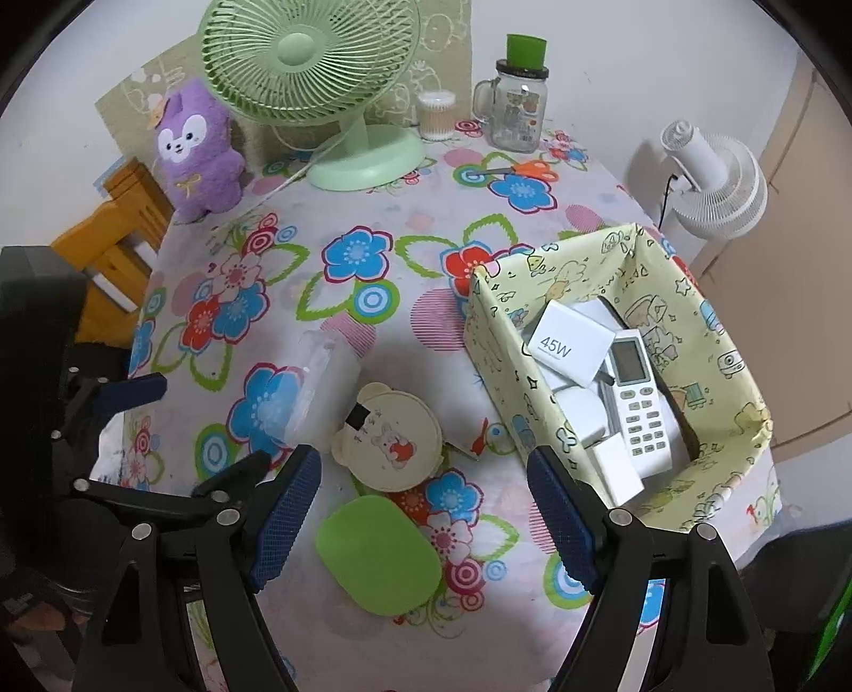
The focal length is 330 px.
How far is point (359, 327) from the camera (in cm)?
28.6
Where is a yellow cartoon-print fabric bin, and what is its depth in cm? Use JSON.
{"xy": [622, 265], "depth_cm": 22.6}
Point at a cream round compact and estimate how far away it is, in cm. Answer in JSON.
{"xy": [392, 452], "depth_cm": 22.7}
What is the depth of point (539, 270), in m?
0.197
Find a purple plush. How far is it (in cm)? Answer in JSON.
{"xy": [202, 169], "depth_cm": 31.7}
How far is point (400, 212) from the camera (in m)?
0.347
